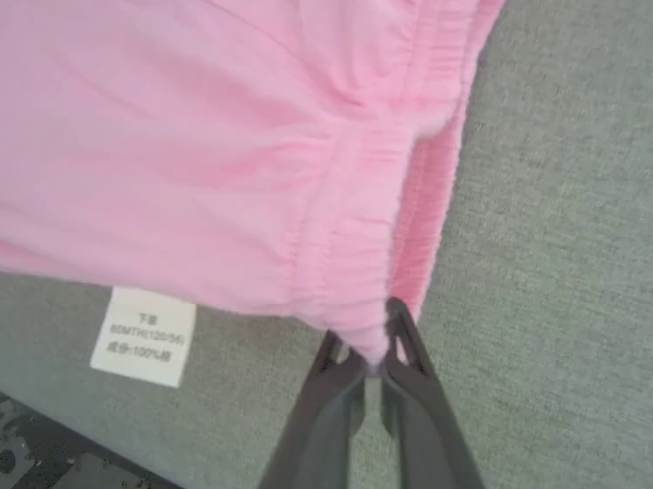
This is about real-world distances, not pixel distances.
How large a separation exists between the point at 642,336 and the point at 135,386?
0.19m

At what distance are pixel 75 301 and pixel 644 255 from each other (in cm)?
22.3

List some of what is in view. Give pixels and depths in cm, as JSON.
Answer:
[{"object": "white label", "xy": [143, 336], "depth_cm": 18.7}]

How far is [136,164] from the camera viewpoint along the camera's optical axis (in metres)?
0.17

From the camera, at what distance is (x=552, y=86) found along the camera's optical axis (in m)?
0.14

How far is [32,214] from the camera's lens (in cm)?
18.0

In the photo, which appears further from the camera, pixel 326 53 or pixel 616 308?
pixel 326 53

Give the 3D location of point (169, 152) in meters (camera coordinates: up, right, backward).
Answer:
(0.034, -0.057, -0.166)

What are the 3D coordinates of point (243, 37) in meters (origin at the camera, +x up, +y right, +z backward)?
(0.077, -0.030, -0.167)

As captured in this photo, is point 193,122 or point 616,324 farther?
point 193,122

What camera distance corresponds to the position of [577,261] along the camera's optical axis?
0.439 feet

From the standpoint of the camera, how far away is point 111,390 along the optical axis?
188 millimetres

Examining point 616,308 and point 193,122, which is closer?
point 616,308

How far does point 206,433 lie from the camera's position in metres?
0.17

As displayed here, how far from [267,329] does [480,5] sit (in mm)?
142

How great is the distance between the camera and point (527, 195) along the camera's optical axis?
142 millimetres

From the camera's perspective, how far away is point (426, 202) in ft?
0.49

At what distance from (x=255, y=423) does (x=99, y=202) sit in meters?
0.10
